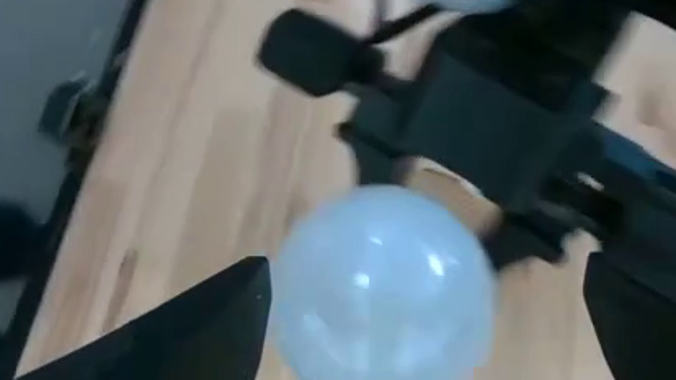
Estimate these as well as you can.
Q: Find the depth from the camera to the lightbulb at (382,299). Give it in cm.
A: Depth: 12.3 centimetres.
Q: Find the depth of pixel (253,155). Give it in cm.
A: Depth: 53.9 centimetres.
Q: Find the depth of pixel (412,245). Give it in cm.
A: Depth: 12.6 centimetres.
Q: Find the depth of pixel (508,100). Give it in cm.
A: Depth: 14.3 centimetres.
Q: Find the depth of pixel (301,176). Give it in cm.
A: Depth: 52.7 centimetres.
